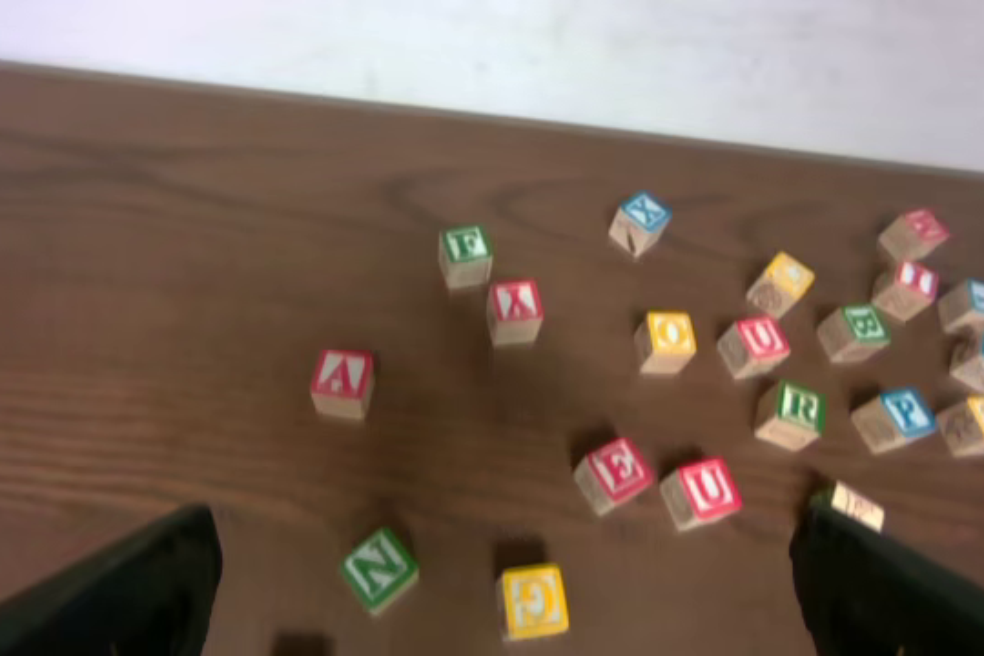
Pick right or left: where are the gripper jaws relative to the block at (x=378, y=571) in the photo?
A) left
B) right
B
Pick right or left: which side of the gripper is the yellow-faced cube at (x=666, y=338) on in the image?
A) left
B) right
B
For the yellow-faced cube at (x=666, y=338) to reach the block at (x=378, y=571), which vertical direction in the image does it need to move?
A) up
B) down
B
